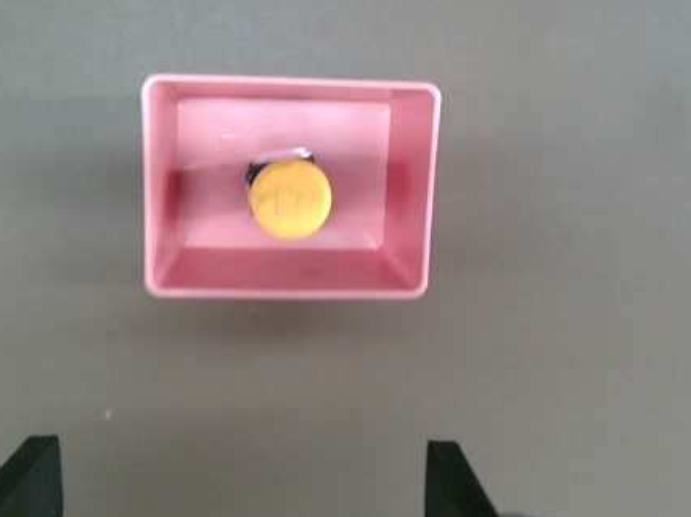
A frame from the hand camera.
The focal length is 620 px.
How far does the point at (336, 0) lie from the point of view of this shot? -> The point at (336, 0) lies at roughly 13.9 inches from the camera.
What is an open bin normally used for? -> It is normally used for holding or storing small items.
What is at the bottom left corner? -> It is a dark gripper fingertip.
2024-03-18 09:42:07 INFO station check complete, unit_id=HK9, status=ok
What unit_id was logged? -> The logged unit_id is HK9.
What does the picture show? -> A view from above of a pink rectangular bin on a plain grey surface, with a round yellow-topped object inside and two dark gripper tips at the bottom edge.
Does the pink bin at (410, 188) or the point at (413, 500) sit farther from the camera? -> From the camera's viewpoint, the farther of the pink bin at (410, 188) and the point at (413, 500) is the point at (413, 500).
Estimate the distance from the camera to the point at (349, 496). -> Measured from the camera, the point at (349, 496) is 17.1 inches away.
How far is the point at (139, 482) from where the picture was taken? -> The camera's distance to the point at (139, 482) comes out to 16.0 inches.
